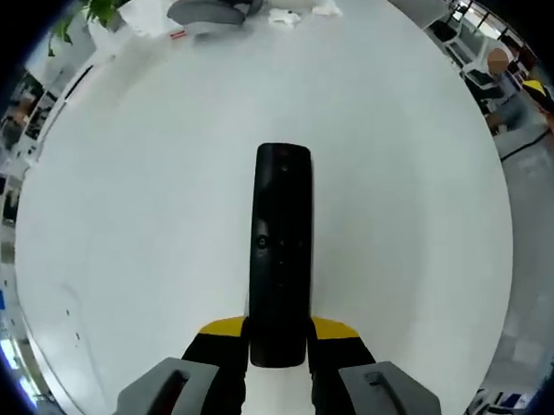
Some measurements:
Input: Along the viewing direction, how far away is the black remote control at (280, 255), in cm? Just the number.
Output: 11.1
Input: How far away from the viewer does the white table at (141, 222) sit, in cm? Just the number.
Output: 13.2
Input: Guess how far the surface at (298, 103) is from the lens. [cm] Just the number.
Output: 15.3
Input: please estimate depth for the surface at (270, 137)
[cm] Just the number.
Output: 14.5
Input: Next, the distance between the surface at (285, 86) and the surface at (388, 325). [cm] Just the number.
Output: 22.2
